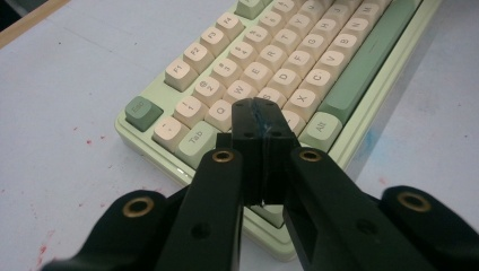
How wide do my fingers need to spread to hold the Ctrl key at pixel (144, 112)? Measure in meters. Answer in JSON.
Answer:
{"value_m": 0.019}
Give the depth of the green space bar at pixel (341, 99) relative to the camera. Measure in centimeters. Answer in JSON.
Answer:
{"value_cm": 14.5}
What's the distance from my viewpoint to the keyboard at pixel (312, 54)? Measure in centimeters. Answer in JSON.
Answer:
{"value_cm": 16.8}
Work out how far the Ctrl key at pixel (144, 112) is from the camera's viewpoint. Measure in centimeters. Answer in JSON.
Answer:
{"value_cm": 15.5}
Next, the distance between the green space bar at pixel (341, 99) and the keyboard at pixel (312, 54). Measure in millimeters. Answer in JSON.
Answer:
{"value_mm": 43}
